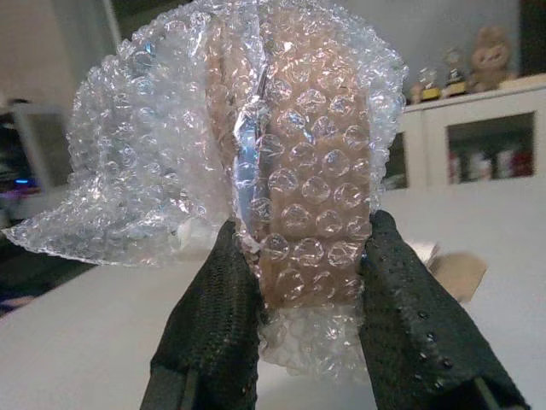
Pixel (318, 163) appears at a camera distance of 8 cm.
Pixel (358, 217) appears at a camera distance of 8 cm.
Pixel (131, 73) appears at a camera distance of 12 cm.
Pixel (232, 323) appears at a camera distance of 6 cm.
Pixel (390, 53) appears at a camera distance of 10 cm.
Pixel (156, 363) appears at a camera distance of 6 cm.
